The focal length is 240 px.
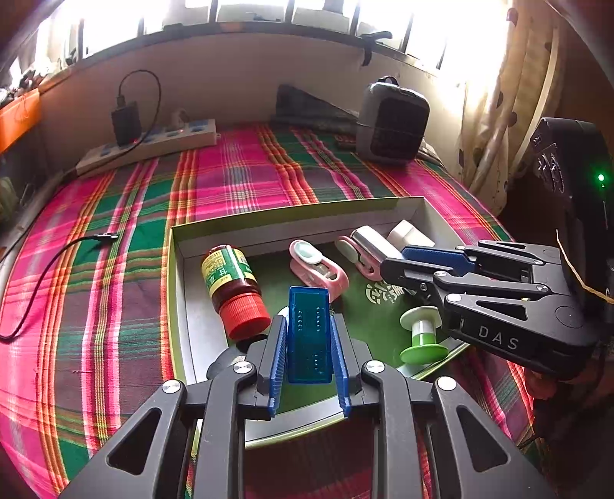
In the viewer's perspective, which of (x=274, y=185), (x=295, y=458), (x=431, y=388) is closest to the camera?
(x=431, y=388)

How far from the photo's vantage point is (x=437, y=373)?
0.465ft

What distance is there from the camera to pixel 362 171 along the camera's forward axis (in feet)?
1.051

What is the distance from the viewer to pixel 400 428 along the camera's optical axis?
0.049 m

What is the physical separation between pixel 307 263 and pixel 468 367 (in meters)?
0.158

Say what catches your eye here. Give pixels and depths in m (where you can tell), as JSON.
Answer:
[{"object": "green-and-white spool", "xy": [422, 338], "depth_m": 0.132}, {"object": "power strip", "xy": [149, 144], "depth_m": 0.268}, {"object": "black cable", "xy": [50, 269]}, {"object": "red-capped brown bottle", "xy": [232, 288], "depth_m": 0.130}, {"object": "shallow green-lined box", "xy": [296, 215], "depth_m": 0.185}, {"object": "translucent blue rectangular case", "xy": [309, 338], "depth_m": 0.116}]

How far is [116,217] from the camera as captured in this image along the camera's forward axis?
7.66 inches

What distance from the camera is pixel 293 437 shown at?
80mm

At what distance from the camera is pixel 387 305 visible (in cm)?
17.4

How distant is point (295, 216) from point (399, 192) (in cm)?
18.1

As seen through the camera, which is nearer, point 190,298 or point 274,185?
point 190,298

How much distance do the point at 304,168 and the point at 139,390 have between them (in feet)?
0.971

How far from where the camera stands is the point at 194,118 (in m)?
0.354

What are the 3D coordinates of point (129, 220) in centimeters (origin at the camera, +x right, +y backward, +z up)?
(-18.5, -19.4, 4.3)

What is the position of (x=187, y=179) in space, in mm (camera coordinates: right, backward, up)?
(-143, -246, 98)

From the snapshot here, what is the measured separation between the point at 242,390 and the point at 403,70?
637mm

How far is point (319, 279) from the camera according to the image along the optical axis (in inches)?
6.23

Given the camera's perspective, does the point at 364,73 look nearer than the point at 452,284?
No
